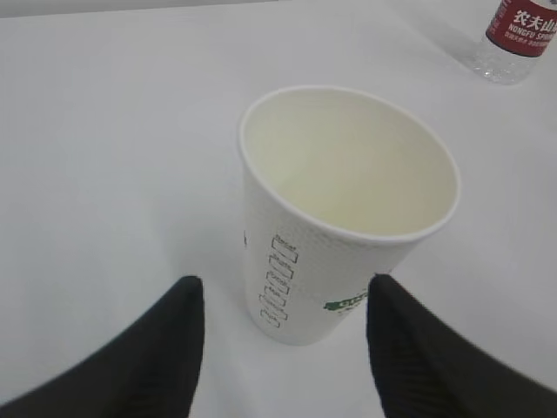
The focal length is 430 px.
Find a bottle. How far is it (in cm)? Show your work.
Pixel: (523, 26)
Opposite edges: (491, 22), (543, 51)
Size in pixels = √((543 - 491)² + (51 - 22)²) = 60 px
Real size ≈ 6.1 cm
Distance = focal length × real size / size in pixels = 430 × 6.1 / 60 = 43.7 cm
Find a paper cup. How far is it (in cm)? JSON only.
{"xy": [351, 182], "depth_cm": 22.0}
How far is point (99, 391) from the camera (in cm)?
6.9
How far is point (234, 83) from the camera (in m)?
0.40
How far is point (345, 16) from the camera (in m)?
0.53
